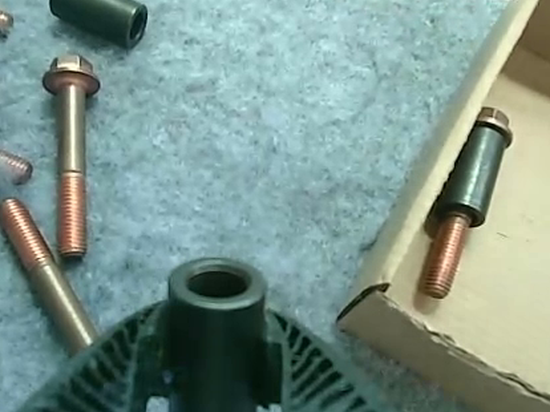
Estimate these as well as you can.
How far off is point (168,343) from whoever took this picture? Measure in cm.
=> About 11.4 cm.
I need to know: is point (413,156) nearer the camera than the black sleeve @ (215,376) is?
=> No
What's the range from the camera to point (427,371)? Measure in cm.
=> The camera is 19.4 cm from point (427,371).
